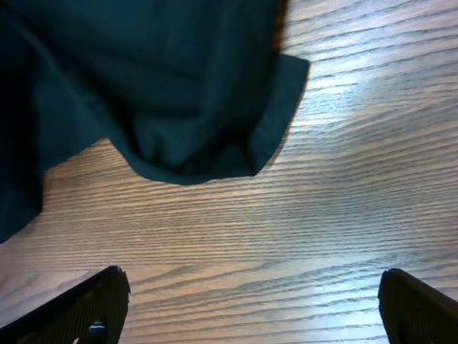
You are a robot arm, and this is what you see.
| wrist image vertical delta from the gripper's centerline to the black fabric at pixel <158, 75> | 4 centimeters up. |
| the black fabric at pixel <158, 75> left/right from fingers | 7 centimeters left. |
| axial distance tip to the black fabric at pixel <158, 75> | 16 centimeters. |
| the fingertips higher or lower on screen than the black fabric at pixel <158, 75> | Lower. |
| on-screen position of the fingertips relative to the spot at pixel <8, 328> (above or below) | Above. |
